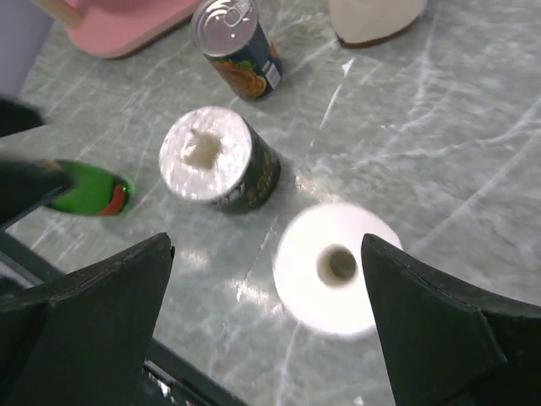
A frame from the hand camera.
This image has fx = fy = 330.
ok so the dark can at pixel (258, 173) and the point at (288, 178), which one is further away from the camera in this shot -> Probably the point at (288, 178).
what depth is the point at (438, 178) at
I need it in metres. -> Somewhere near 0.364 m.
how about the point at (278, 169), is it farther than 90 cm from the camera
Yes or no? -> no
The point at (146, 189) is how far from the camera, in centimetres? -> It's roughly 46.2 cm from the lens.
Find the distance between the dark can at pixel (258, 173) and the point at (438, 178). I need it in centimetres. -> Roughly 19.8 cm in a straight line.
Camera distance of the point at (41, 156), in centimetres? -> Approximately 52.3 cm.
